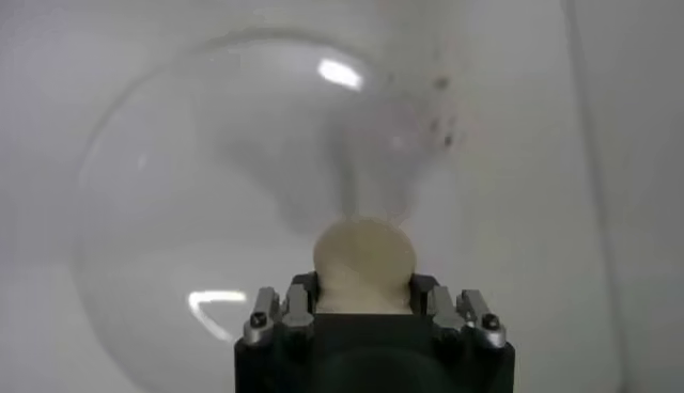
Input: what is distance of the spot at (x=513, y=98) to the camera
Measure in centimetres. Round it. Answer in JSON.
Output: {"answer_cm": 34}
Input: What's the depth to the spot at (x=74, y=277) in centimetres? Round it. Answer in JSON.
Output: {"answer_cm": 28}
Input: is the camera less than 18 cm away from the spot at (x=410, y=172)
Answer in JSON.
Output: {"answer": false}
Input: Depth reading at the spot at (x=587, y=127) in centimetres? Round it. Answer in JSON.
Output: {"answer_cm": 35}
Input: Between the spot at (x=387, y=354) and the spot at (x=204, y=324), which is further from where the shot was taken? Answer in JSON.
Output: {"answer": "spot at (x=204, y=324)"}
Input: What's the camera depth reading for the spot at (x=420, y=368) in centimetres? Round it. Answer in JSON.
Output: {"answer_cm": 13}
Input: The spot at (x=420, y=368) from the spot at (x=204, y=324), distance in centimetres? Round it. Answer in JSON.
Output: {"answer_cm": 23}
